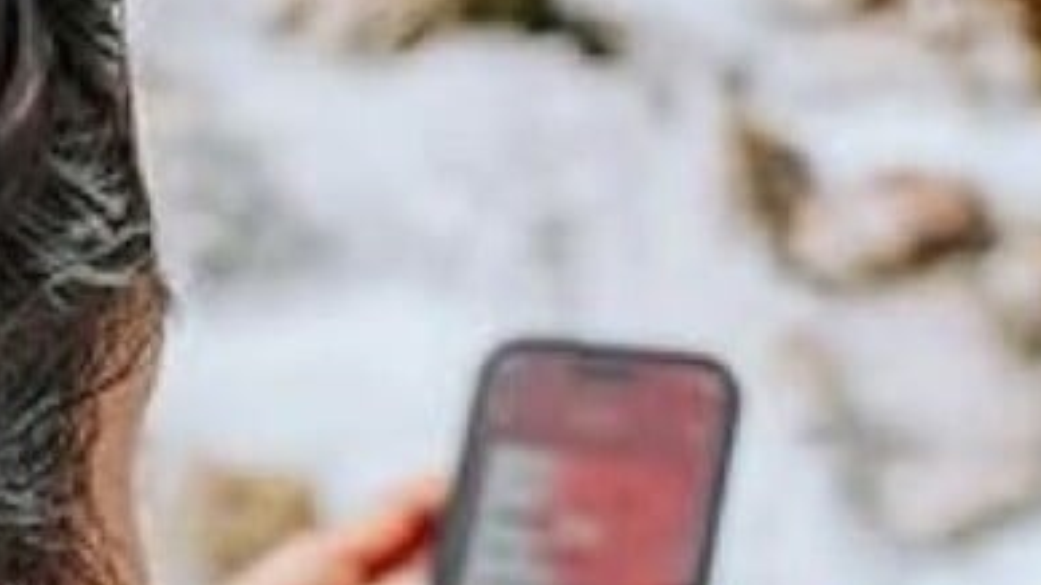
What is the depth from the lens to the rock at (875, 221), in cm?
292.6
